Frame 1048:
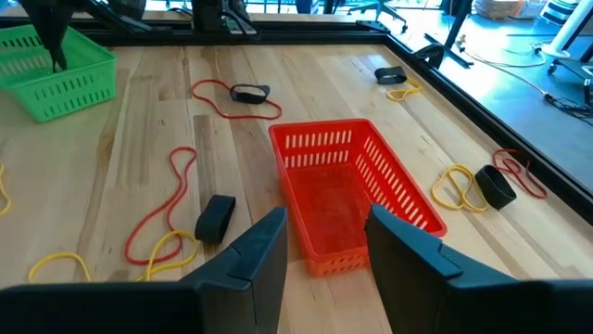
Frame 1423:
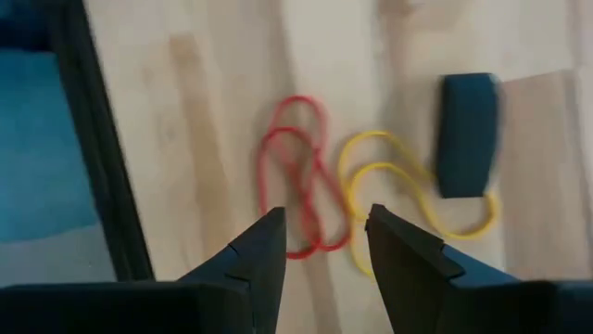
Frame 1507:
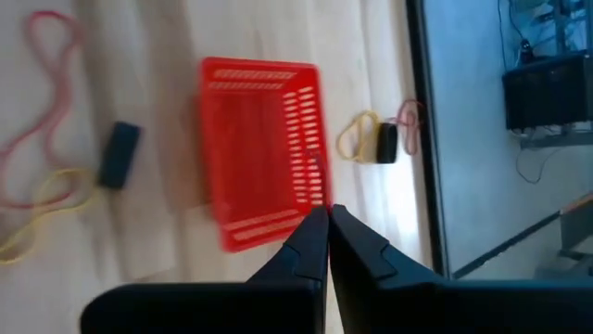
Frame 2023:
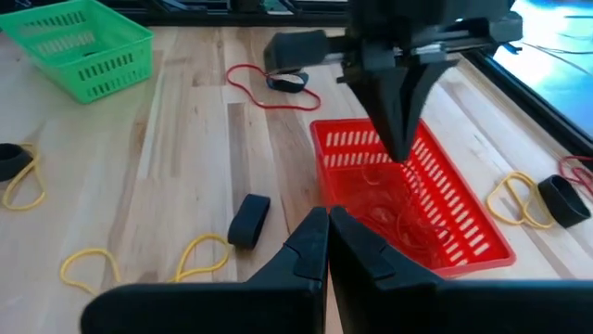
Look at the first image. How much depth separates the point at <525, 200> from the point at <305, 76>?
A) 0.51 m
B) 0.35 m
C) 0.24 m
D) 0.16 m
D) 0.16 m
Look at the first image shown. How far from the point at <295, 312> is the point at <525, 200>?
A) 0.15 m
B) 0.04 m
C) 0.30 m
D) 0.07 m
C) 0.30 m
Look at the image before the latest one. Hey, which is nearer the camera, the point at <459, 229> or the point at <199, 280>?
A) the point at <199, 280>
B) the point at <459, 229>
A) the point at <199, 280>
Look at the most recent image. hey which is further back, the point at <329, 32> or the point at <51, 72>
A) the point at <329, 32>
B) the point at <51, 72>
A) the point at <329, 32>
